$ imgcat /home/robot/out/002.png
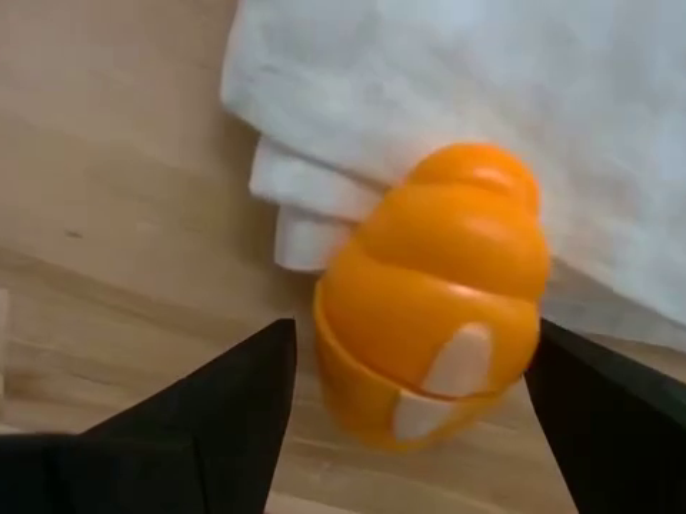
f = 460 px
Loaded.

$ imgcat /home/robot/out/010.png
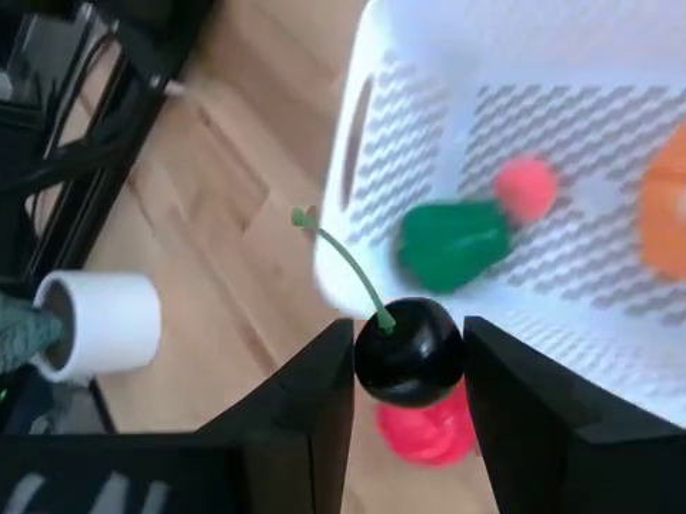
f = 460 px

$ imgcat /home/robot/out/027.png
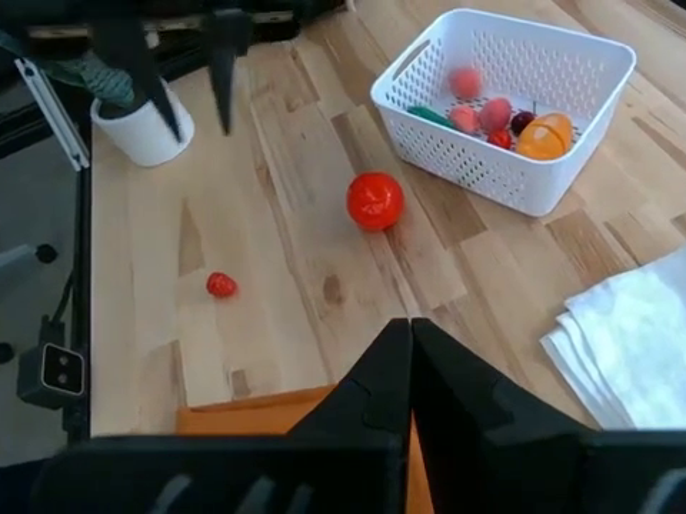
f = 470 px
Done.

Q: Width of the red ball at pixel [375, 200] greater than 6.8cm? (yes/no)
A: No
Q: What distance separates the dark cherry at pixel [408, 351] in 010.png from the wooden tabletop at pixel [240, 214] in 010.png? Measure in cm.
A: Roughly 29.9cm
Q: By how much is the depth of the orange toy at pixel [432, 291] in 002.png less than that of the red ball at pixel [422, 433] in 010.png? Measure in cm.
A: 15.5cm
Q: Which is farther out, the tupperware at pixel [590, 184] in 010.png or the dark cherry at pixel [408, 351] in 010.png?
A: The tupperware
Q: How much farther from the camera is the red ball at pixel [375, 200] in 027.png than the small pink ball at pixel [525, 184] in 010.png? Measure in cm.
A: 20.2cm
